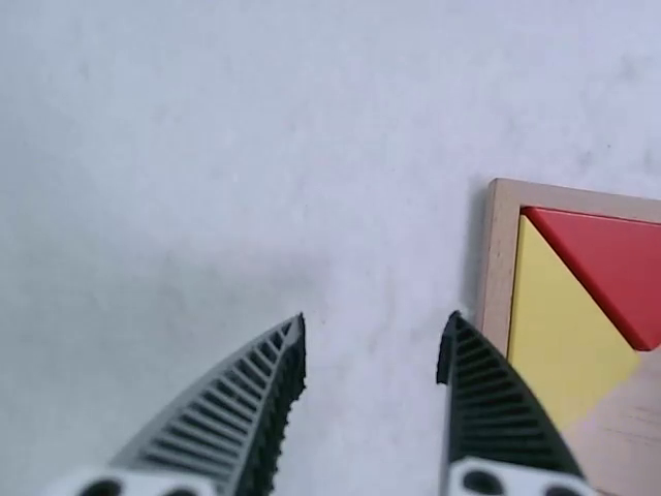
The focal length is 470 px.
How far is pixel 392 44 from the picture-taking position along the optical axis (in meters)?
0.179

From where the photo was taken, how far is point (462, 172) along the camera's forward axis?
17.4 centimetres

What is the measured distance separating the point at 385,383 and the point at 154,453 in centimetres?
9.3

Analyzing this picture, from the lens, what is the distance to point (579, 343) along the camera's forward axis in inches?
6.31

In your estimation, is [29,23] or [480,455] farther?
[29,23]

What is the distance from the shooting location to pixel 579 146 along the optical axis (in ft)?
0.582

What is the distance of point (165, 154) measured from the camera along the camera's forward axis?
16.9cm

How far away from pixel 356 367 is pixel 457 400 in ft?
0.205

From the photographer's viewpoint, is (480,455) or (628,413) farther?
(628,413)

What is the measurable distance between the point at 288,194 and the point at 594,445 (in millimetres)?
135

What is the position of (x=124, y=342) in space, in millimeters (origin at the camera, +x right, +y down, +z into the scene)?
(-66, 34, 161)

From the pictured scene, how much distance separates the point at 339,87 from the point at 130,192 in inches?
3.34

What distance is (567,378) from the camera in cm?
15.9

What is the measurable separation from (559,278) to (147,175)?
148 mm

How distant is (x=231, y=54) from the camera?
175mm

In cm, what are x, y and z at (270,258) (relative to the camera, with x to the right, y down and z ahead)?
(-1.7, 0.6, 16.6)

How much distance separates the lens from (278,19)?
17.7 centimetres

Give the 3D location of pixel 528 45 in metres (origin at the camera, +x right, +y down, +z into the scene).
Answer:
(0.080, -0.075, 0.181)

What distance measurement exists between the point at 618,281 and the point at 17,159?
8.44 inches

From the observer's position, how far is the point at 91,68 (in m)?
0.171

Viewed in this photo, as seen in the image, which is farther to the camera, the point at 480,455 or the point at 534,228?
the point at 534,228
